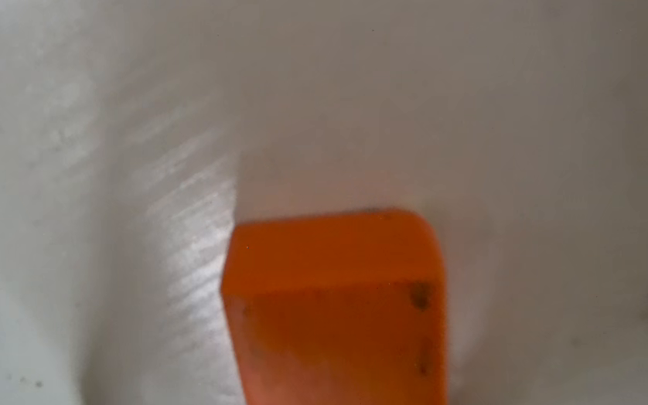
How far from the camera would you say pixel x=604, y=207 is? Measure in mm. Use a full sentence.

Measured from the camera, pixel x=604, y=207 is 78 mm away.

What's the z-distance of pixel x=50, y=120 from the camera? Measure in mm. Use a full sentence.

The distance from the camera to pixel x=50, y=120 is 67 mm.

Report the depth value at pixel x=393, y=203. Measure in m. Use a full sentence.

The distance from the camera to pixel x=393, y=203 is 0.076 m.

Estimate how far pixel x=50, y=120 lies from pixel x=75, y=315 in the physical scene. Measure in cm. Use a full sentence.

As the crow flies, pixel x=75, y=315 to pixel x=50, y=120 is 3.4 cm.

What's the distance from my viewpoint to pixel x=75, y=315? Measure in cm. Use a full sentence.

Pixel x=75, y=315 appears at a camera distance of 8.5 cm.

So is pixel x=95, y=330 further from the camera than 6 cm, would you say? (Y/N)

Y

